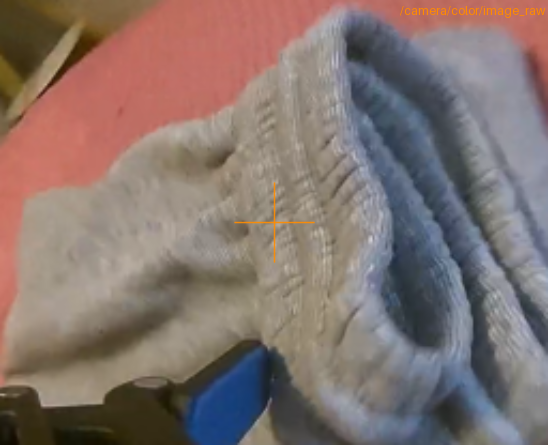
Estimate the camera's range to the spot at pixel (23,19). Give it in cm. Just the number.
208.0
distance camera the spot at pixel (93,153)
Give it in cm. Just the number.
48.6
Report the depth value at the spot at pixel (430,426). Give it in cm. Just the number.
12.0
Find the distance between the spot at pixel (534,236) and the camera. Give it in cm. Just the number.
13.5
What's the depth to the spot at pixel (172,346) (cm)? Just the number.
18.5
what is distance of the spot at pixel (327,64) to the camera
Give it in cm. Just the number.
14.5
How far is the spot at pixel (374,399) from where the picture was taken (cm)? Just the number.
11.3
